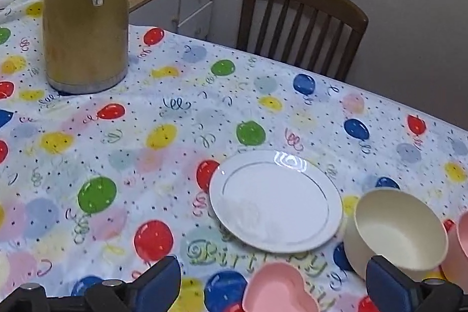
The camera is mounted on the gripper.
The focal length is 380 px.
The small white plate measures 0.16m across.
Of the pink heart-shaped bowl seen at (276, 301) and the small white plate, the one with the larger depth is the small white plate.
